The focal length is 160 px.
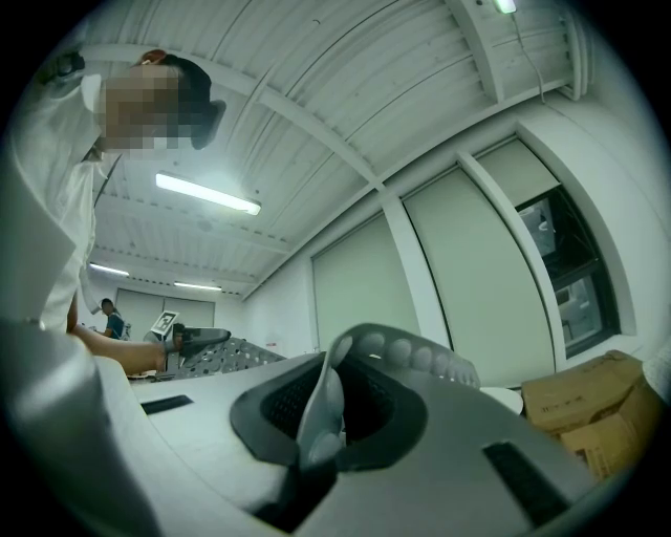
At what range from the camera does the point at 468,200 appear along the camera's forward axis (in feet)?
4.14

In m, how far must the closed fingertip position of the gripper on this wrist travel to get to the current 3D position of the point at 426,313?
1.45

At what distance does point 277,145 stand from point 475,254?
216.6 centimetres

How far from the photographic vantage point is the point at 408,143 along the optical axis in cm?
135.8

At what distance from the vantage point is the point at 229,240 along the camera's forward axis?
218.6cm

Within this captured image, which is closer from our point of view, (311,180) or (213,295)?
(311,180)

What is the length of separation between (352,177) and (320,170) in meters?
0.43

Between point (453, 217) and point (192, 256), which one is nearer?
point (453, 217)

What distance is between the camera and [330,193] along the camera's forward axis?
2014mm

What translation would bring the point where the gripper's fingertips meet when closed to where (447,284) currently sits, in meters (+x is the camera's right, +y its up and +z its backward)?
(1.067, -0.089, -1.214)

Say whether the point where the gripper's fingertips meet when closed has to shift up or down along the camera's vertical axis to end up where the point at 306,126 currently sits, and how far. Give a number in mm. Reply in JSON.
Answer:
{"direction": "up", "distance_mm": 1329}

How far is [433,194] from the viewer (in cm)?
153.5

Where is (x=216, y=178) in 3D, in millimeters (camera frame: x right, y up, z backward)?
(-1360, 1039, -1402)

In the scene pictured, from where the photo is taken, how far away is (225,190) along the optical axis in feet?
5.20

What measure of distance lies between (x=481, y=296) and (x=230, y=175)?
2803mm

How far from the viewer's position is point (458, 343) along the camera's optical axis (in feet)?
3.70

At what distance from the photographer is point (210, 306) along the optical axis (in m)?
3.96

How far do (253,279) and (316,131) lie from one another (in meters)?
3.49

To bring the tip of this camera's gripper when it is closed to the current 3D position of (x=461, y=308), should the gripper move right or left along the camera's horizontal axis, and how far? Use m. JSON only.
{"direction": "right", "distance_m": 1.143}

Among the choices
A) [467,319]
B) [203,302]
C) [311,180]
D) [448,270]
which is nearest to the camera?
[467,319]

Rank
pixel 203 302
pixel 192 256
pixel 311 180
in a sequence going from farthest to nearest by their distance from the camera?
pixel 203 302, pixel 192 256, pixel 311 180

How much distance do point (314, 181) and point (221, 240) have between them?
1.90 m

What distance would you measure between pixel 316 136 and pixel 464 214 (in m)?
1.62

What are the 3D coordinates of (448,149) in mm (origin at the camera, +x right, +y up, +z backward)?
(1230, 1318, -1259)

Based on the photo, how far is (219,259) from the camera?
290.2 cm

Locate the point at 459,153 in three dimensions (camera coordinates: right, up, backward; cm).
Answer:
(129.1, 121.1, -116.8)

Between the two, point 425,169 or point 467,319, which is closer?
point 467,319
